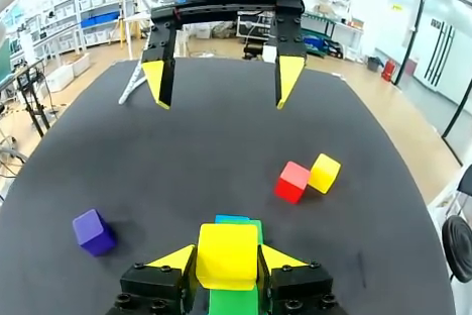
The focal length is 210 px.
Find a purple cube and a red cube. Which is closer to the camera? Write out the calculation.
Purple cube: at (94, 235), depth ≈ 15.4 cm
Red cube: at (293, 178), depth ≈ 22.3 cm
Compare the depths: 15.4 < 22.3
Closer: purple cube
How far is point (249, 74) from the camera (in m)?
0.459
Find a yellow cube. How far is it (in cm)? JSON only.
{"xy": [226, 248], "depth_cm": 9.6}
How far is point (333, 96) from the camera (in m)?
0.433
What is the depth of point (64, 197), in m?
0.206
